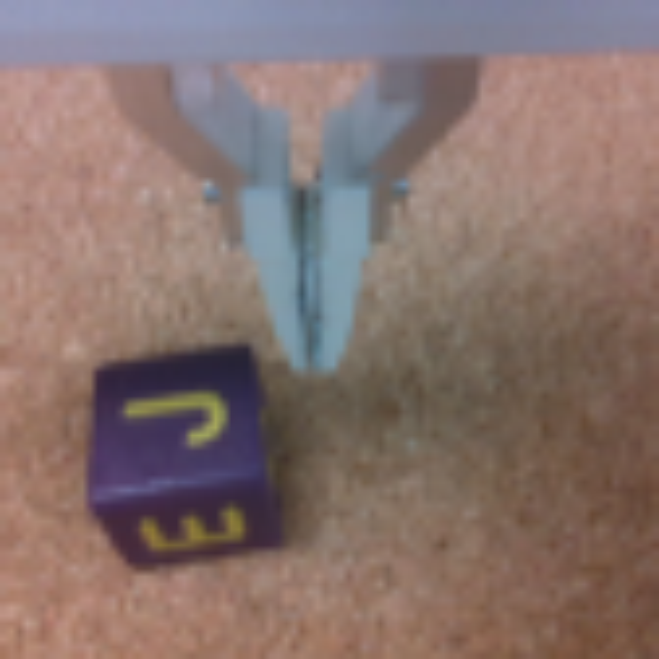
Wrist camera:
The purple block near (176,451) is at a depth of 16cm.
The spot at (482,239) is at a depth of 24cm.
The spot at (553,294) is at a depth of 22cm.
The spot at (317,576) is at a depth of 18cm.
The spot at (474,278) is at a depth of 23cm.
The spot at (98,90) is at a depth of 29cm.
